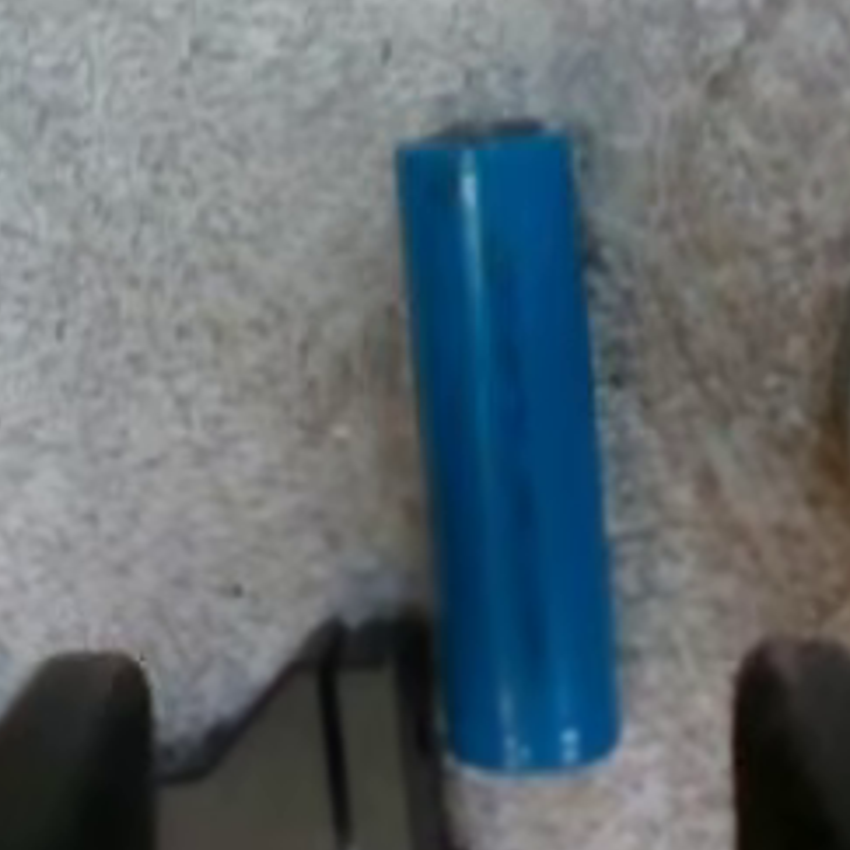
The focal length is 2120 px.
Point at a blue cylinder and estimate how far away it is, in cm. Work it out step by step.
Position in the image: (491, 211)
Endpoints: (482, 126), (538, 770)
Size in the image = sqrt((538 - 482)^2 + (770 - 126)^2) = 646 px
True size ≈ 6.5 cm
Depth = focal length * true size / size in the image = 2120 * 6.5 / 646 = 21.3 cm
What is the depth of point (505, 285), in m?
0.21
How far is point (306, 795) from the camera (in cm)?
22.5
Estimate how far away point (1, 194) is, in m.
0.24
